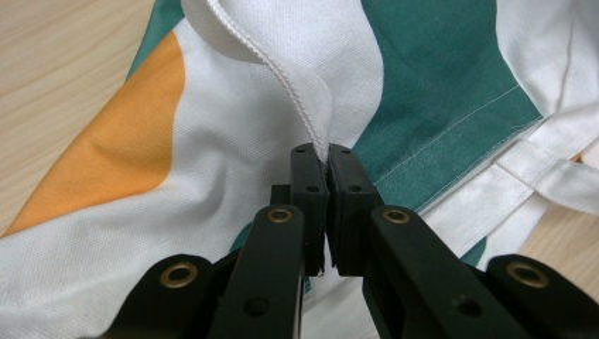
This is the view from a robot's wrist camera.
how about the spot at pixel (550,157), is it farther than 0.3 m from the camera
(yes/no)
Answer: No
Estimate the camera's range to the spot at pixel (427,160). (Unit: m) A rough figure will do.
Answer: 0.17 m
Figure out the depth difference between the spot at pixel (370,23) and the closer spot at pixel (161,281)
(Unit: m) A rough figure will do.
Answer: 0.10 m
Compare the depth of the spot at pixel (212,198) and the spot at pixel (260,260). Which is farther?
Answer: The spot at pixel (212,198)
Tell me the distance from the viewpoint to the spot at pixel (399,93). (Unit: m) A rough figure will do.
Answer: 0.16 m
